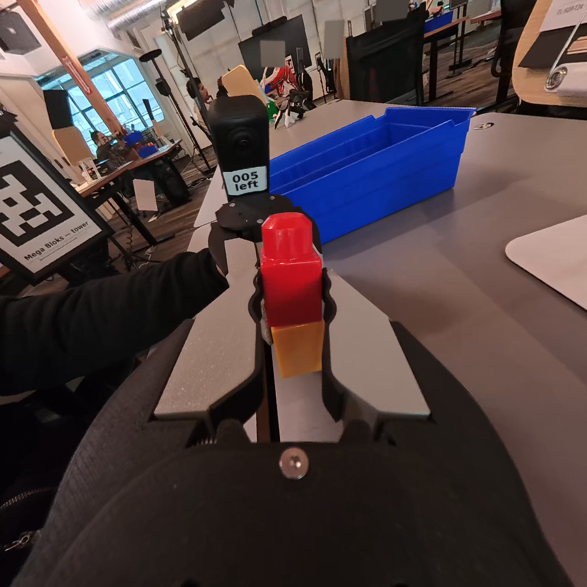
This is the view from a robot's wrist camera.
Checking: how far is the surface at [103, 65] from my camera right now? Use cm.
about 494 cm
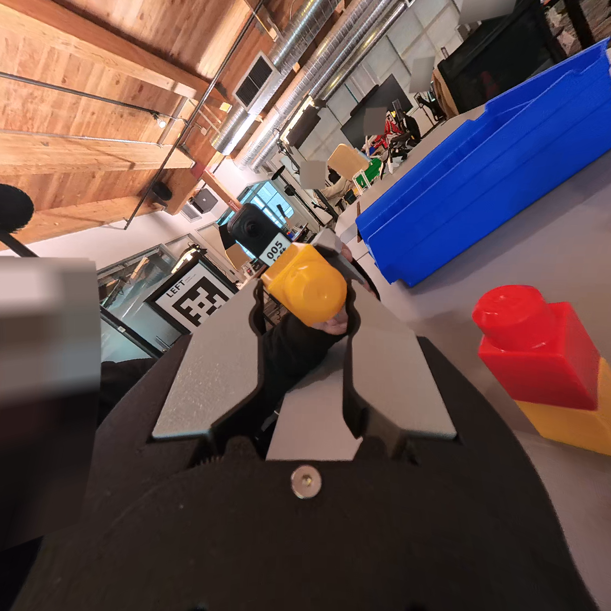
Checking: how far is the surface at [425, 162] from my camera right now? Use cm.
about 47 cm
